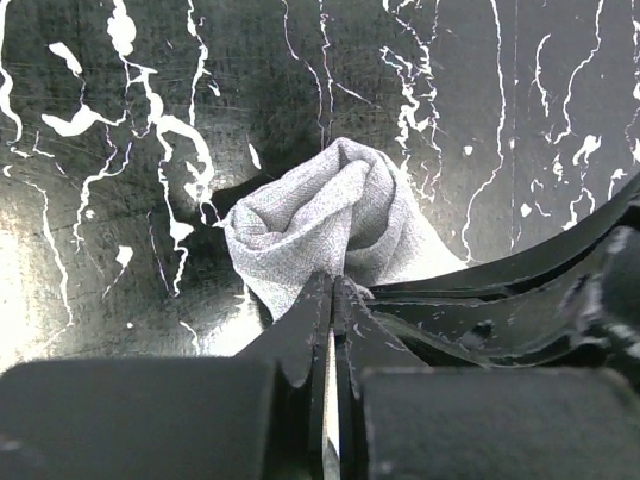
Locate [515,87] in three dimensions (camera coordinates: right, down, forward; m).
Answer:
(0.096, -0.075, 0.220)

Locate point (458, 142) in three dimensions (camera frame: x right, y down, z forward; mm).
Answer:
(65, -46, 213)

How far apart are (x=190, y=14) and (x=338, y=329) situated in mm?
128

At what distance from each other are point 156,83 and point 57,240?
0.063 meters

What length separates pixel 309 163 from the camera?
169mm

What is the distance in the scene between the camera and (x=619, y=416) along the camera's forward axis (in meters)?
0.031

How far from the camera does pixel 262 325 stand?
19.2cm

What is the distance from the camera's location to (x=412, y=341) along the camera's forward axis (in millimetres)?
122

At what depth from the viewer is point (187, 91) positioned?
16.7 cm

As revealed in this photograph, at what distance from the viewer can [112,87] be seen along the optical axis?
15.9 cm

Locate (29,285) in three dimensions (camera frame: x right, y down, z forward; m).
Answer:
(-0.097, 0.015, 0.159)

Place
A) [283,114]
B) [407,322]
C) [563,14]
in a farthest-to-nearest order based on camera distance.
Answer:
[563,14]
[283,114]
[407,322]

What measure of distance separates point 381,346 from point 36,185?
0.130 metres

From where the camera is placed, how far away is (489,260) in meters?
0.230

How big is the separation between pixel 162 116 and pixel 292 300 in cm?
8.0

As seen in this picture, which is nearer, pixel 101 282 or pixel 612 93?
pixel 101 282

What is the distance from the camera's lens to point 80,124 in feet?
0.515

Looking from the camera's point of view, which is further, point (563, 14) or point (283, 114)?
point (563, 14)

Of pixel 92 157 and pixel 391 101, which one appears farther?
pixel 391 101

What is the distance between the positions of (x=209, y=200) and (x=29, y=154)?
0.059 metres

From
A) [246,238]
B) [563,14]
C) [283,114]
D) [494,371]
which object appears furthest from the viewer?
[563,14]

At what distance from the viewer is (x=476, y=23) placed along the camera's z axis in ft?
0.677

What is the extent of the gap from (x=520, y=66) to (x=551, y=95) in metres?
0.025
